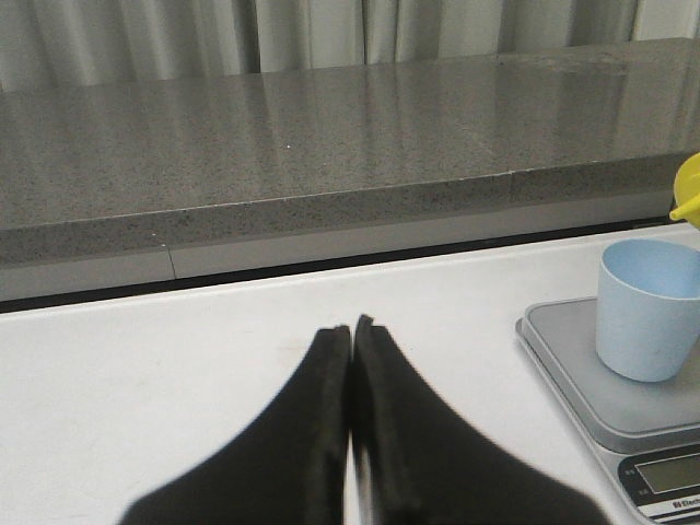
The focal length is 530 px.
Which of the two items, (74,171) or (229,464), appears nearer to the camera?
(229,464)

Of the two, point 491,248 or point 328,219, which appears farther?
point 491,248

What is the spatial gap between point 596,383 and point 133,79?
1012mm

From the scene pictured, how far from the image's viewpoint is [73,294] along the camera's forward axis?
0.569 m

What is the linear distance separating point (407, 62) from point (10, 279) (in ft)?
2.730

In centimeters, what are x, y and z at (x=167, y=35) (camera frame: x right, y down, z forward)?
(-35.0, -38.7, 103.3)

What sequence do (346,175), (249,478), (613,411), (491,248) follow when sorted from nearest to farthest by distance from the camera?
(249,478) < (613,411) < (346,175) < (491,248)

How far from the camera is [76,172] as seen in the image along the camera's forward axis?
25.15 inches

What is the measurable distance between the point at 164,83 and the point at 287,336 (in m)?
0.722

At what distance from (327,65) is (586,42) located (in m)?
0.592

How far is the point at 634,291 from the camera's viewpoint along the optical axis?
13.64 inches

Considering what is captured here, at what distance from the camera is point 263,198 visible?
0.550m

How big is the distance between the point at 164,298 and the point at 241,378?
16.0 cm

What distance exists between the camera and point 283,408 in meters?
0.080

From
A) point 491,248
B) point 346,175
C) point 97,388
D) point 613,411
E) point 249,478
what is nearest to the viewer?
point 249,478

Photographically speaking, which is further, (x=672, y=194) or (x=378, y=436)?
(x=672, y=194)

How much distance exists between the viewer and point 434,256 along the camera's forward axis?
62.4cm

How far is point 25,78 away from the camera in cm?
101.5

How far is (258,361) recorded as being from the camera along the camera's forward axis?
0.477 meters

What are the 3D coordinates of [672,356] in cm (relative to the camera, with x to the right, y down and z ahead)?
(21.9, 8.0, 36.9)

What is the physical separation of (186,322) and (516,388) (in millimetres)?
314

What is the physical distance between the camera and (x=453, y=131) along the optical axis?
2.322 feet

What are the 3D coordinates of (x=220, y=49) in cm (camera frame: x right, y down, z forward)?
(-26.1, -37.6, 107.7)
